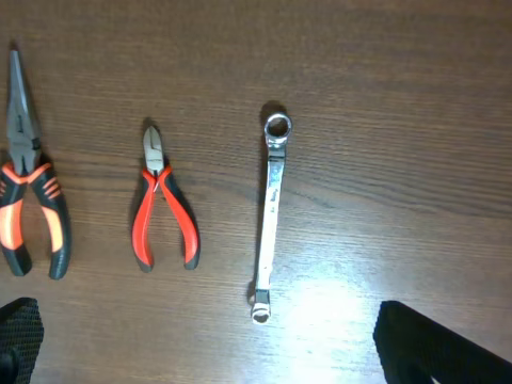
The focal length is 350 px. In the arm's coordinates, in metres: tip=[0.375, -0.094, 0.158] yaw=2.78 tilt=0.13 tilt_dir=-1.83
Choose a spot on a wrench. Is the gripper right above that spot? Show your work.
Wrench: at (276, 137)
Spot straight below the gripper: (212, 172)
Offset right in the picture ≈ 0.043 m
Offset up in the picture ≈ 0.027 m
Picture right, in the arm's axes = (cos(yaw), sin(yaw)) = (cos(2.78), sin(2.78)) = (-0.935, 0.354)
Picture up, in the arm's axes = (-sin(yaw), cos(yaw)) = (-0.354, -0.935)
Move = offset right * picture right + offset up * picture up = 0.043 * (-0.935, 0.354) + 0.027 * (-0.354, -0.935) = (-0.050, -0.010) m
Goal = tip + move = (0.375, -0.094) + (-0.050, -0.010) = (0.325, -0.104) m
Distance to move = sqrt((-0.050)^2 + (-0.010)^2) = 0.051 m
Lined up (within 0.02 m)? 0.051 >= 0.02, so no
